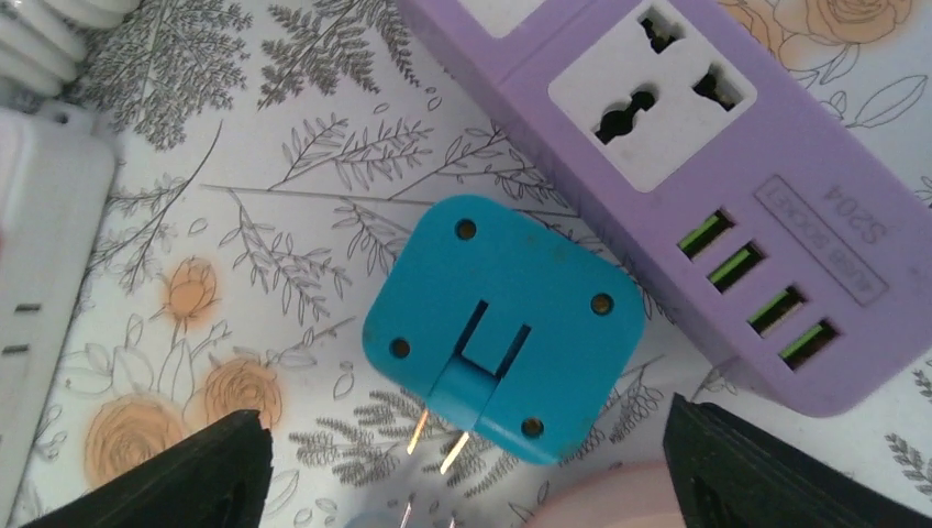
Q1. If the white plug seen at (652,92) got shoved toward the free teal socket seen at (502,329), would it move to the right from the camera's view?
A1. No

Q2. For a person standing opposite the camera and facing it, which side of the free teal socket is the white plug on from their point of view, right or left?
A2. Left

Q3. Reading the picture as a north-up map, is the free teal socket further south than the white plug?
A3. Yes

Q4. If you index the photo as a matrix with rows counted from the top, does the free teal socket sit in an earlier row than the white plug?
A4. No

